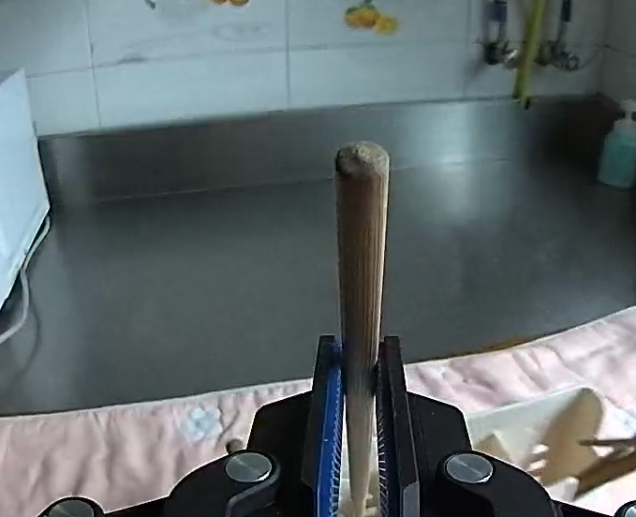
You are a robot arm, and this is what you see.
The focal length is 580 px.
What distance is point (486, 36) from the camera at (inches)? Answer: About 38 in.
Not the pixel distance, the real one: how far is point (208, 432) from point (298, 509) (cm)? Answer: About 45 cm.
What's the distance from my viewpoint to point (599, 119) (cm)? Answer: About 106 cm.
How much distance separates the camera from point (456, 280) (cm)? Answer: About 72 cm.
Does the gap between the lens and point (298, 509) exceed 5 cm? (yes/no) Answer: Yes.
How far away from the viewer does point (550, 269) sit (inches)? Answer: About 29 in.
